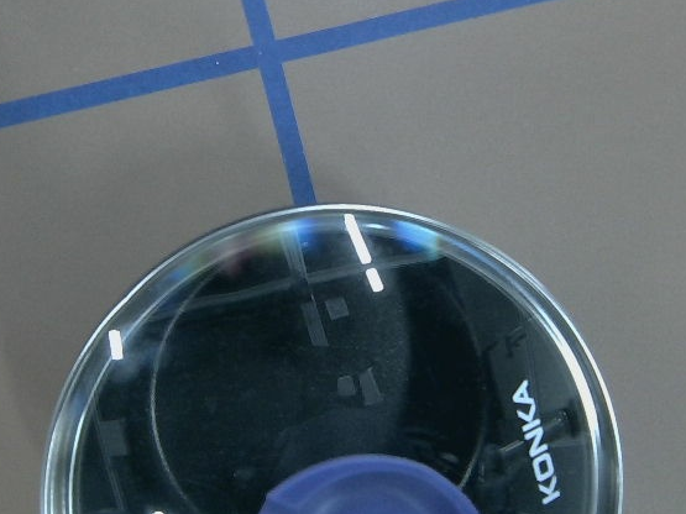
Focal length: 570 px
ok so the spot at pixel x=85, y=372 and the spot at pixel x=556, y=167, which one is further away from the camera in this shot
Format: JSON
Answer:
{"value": "spot at pixel x=556, y=167"}
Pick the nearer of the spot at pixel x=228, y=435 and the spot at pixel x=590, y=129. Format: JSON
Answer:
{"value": "spot at pixel x=228, y=435"}
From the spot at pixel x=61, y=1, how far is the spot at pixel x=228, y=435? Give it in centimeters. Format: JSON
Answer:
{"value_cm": 19.4}
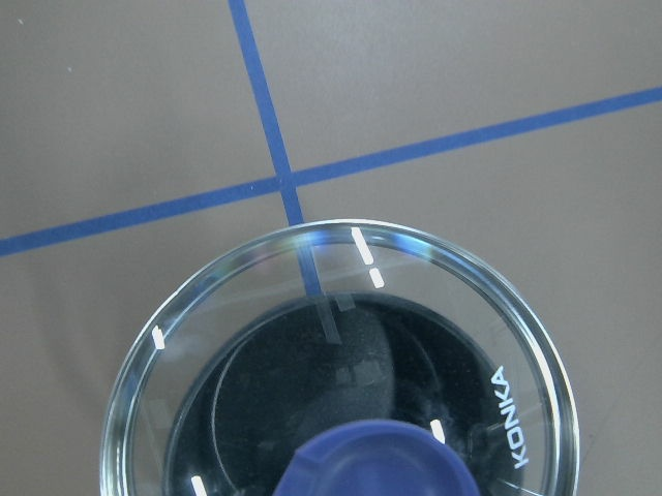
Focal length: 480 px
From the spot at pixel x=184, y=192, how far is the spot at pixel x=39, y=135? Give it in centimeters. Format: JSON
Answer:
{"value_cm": 9.2}
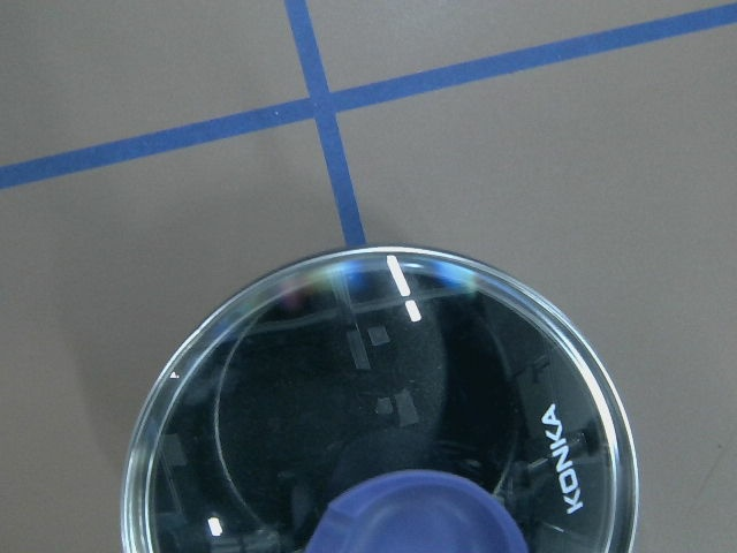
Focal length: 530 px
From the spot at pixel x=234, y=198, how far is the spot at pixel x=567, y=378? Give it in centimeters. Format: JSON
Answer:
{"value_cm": 17.1}
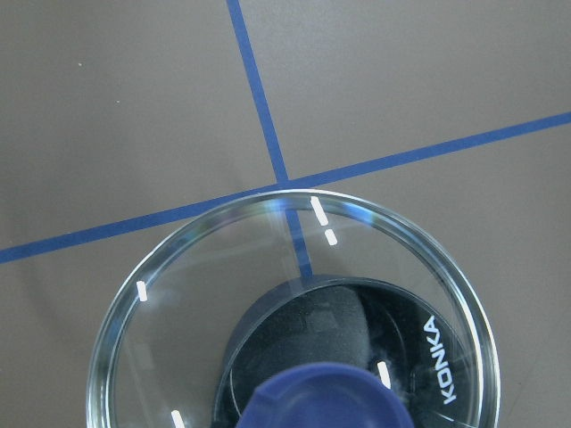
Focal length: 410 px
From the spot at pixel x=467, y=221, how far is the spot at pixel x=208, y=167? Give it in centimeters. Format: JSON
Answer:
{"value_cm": 23.1}
